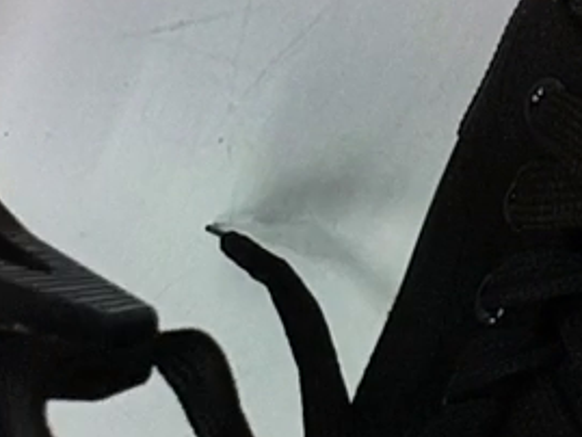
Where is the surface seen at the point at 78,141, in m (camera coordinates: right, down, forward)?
(-0.091, -0.033, 0.311)

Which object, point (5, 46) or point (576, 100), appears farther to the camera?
point (5, 46)

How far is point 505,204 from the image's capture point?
4.78 inches

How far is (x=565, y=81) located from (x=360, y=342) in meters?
0.098

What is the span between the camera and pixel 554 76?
0.116m

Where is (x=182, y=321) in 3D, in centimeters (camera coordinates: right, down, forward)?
(-3.6, 3.4, 24.7)

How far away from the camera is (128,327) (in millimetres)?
86

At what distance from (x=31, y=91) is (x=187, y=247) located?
162 millimetres

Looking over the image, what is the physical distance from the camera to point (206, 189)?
242 millimetres

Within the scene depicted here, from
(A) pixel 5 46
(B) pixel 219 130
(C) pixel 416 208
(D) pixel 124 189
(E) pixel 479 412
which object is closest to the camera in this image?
(E) pixel 479 412

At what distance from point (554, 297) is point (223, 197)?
145 mm

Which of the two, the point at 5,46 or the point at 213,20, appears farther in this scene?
the point at 5,46

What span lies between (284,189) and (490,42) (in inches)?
2.95

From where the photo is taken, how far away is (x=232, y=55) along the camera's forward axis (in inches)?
9.44

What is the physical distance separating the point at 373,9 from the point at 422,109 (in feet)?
0.115

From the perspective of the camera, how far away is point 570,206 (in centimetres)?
10.7

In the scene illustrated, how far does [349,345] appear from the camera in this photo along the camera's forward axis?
193mm

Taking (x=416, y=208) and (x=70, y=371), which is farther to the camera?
(x=416, y=208)

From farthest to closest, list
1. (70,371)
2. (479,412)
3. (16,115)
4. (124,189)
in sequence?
(16,115) → (124,189) → (479,412) → (70,371)

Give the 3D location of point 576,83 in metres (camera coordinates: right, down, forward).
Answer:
(0.045, -0.022, 0.111)

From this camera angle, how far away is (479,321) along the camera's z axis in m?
0.119

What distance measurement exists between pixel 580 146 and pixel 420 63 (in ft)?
0.275

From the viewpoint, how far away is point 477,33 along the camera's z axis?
0.172 m
